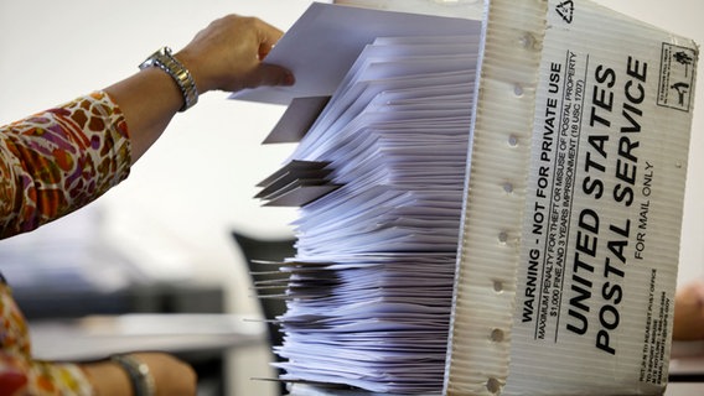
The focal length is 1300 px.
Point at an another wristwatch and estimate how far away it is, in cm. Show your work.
Pixel: (175, 73)
Edge pixels: (155, 52), (197, 100)
Size in pixels = √((197 - 155)² + (100 - 52)²) = 64 px
Actual size ≈ 6.3 cm
Depth = focal length × actual size / size in pixels = 1300 × 6.3 / 64 = 128.0 cm
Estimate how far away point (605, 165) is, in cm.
108.4
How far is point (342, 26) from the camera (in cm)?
110.3
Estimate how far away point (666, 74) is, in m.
1.12
